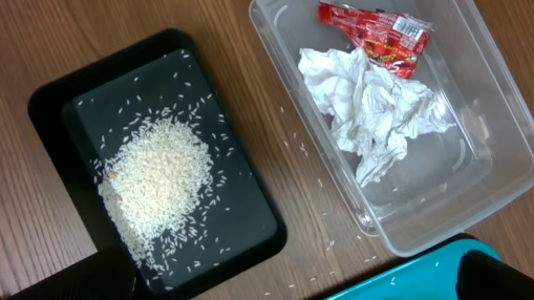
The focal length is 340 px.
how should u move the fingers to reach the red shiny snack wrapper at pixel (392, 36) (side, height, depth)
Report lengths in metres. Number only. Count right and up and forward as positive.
(0.110, 0.011, 0.335)
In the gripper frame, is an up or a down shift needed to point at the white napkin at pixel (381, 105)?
down
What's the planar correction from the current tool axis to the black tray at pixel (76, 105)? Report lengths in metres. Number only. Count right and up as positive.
(-0.255, -0.060)
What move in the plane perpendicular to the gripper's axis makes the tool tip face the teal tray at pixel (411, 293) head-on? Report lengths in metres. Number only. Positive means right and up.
(0.141, -0.277)
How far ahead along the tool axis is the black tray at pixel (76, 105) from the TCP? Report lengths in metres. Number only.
0.298
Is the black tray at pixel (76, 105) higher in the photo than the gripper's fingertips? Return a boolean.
True
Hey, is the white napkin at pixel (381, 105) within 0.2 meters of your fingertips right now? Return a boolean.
False
